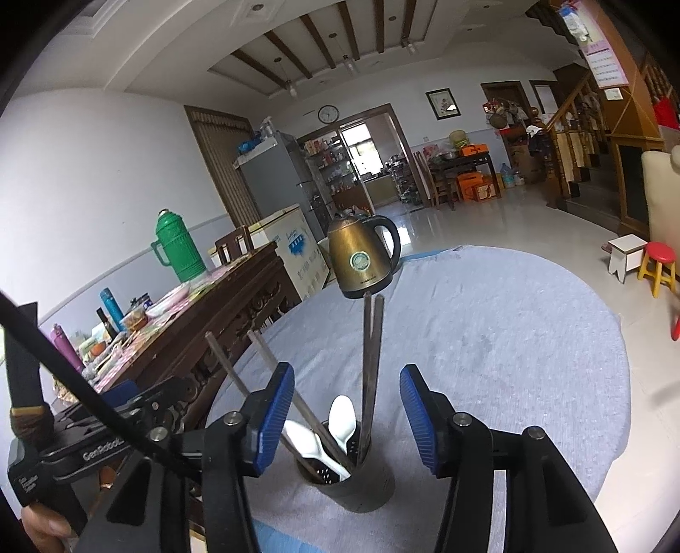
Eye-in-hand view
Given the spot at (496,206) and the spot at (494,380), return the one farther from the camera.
The spot at (496,206).
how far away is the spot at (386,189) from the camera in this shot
4.52 m.
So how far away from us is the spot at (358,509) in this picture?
0.20 m.
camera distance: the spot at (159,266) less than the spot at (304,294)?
Yes.
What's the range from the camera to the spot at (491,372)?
0.30 m.
